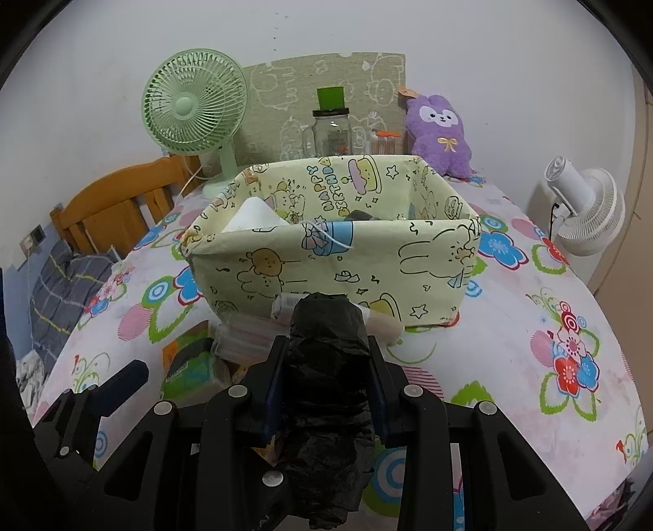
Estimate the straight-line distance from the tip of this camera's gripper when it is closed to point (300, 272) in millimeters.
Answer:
52

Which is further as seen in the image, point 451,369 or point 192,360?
point 451,369

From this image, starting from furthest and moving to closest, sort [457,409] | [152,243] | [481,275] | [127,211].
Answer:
[127,211] → [152,243] → [481,275] → [457,409]

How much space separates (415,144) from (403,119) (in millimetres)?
114

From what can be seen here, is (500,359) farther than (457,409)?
Yes

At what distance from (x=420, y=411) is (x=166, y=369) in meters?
0.178

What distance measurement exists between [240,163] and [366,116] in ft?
1.150

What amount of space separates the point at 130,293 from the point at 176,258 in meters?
0.087

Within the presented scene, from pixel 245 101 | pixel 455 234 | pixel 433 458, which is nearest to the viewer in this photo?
pixel 433 458

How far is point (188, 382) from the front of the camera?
0.127 m

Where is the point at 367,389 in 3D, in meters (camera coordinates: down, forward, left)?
(0.041, 0.086, -0.016)

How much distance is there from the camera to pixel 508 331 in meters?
0.175

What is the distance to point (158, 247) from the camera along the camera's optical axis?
352 millimetres

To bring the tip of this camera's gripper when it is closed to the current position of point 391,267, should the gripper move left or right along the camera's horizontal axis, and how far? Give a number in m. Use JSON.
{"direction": "right", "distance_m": 0.040}

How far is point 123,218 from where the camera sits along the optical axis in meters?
0.674

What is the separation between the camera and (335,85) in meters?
0.461

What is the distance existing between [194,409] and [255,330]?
0.085 meters

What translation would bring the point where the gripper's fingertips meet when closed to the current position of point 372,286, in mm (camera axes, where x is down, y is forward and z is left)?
(-32, 33, -30)

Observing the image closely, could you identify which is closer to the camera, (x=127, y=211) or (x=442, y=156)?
(x=442, y=156)

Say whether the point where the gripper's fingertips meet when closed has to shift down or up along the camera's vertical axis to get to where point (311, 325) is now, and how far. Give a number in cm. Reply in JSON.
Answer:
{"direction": "up", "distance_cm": 1.9}

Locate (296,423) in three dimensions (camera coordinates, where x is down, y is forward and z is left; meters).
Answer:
(0.055, 0.084, 0.011)

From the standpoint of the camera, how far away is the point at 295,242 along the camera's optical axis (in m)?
0.138

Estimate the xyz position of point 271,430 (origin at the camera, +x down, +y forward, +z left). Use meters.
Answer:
(0.045, 0.064, 0.016)

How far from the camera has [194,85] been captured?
281 millimetres

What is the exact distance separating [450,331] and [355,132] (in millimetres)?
538

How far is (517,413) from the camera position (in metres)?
0.122

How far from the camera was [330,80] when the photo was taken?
454 millimetres
